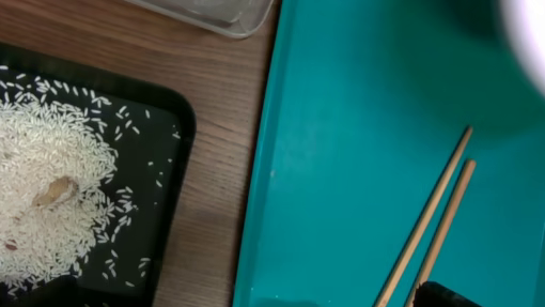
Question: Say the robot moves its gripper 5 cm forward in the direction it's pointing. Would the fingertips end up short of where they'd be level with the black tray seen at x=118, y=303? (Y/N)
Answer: Y.

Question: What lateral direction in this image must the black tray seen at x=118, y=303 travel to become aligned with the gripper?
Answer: Right.

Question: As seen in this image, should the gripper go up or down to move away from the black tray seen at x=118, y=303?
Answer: Up.

